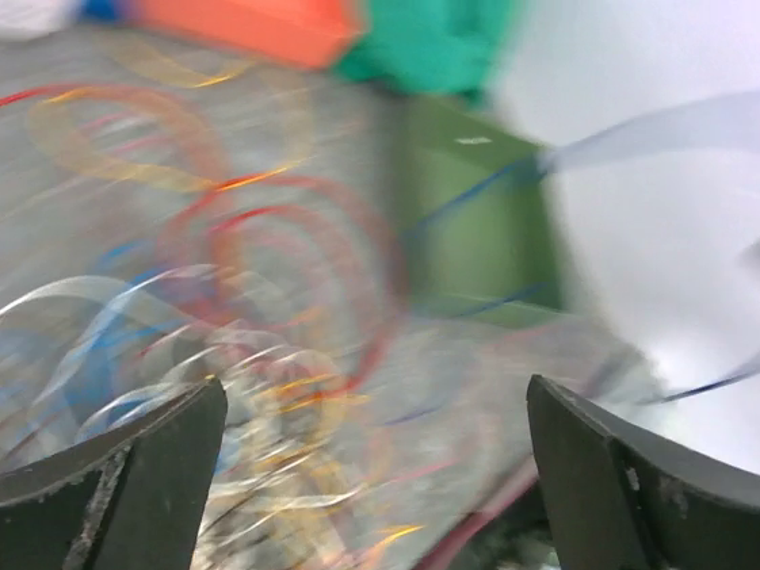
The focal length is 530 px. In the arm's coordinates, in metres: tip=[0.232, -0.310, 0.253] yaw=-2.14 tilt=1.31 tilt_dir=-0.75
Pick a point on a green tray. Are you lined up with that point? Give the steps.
Green tray: pixel (474, 256)
Where the gripper would land if lowered straight down: (164, 470)
Gap right in the picture ≈ 0.279 m
Gap up in the picture ≈ 0.236 m
Picture right, in the arm's axes = (cos(yaw), sin(yaw)) = (cos(-2.14), sin(-2.14)) = (-0.539, -0.842)
Picture up, in the arm's axes = (-sin(yaw), cos(yaw)) = (0.842, -0.539)
Move = gap right · picture right + gap up · picture up = 0.279 · (-0.539, -0.842) + 0.236 · (0.842, -0.539) = (0.048, -0.362) m
Goal = tip + move = (0.232, -0.310) + (0.048, -0.362) = (0.280, -0.672) m
Distance to move = √(0.048² + (-0.362)²) = 0.365 m
Lined up (within 0.02 m)? 0.365 ≥ 0.02, so no
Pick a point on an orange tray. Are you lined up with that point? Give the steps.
Orange tray: pixel (294, 33)
Where the gripper would land if lowered straight down: (164, 470)
Gap right in the picture ≈ 0.041 m
Gap up in the picture ≈ 0.354 m
Picture right, in the arm's axes = (cos(yaw), sin(yaw)) = (cos(-2.14), sin(-2.14)) = (-0.539, -0.842)
Picture up, in the arm's axes = (-sin(yaw), cos(yaw)) = (0.842, -0.539)
Move = gap right · picture right + gap up · picture up = 0.041 · (-0.539, -0.842) + 0.354 · (0.842, -0.539) = (0.276, -0.225) m
Goal = tip + move = (0.232, -0.310) + (0.276, -0.225) = (0.508, -0.535) m
Distance to move = √(0.276² + (-0.225)²) = 0.356 m
Lined up (within 0.02 m)? 0.356 ≥ 0.02, so no
